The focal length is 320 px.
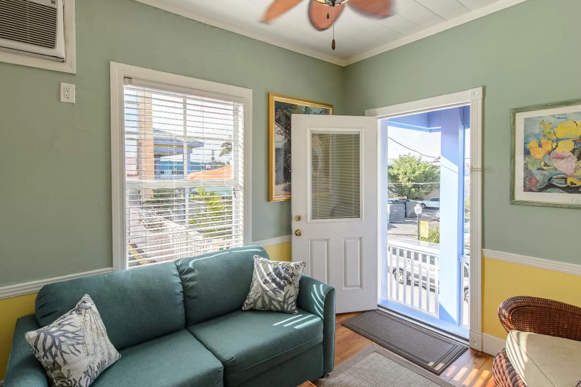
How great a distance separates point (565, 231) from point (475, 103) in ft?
3.67

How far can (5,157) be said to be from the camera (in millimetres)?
1853

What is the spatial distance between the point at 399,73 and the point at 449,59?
49 cm

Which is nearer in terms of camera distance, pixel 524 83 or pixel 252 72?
pixel 524 83

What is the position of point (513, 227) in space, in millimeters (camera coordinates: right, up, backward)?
(1680, -251, -2329)

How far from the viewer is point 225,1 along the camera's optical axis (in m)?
2.31

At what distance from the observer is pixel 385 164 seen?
3415mm

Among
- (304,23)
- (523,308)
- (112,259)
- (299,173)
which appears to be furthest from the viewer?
(299,173)

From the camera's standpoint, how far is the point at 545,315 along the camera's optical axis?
1.79 meters

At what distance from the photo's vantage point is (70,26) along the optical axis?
2000 millimetres

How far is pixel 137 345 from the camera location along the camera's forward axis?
1927mm

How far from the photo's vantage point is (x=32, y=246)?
1.95 meters

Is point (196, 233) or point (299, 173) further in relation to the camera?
point (299, 173)

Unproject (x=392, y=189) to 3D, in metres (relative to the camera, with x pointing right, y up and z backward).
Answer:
(1.58, 0.07, -4.79)

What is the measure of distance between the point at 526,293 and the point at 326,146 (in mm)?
2058

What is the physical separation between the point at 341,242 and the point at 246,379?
1703mm

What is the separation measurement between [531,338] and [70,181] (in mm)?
2888

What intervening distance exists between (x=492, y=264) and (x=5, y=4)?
3.62 m

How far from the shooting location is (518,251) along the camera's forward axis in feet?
7.57

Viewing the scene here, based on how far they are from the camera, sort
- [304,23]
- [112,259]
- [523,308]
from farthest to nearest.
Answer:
[304,23], [112,259], [523,308]

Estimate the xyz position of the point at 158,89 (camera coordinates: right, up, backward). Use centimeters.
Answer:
(-98, 78, -237)

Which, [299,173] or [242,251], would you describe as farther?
[299,173]

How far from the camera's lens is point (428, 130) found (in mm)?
4783
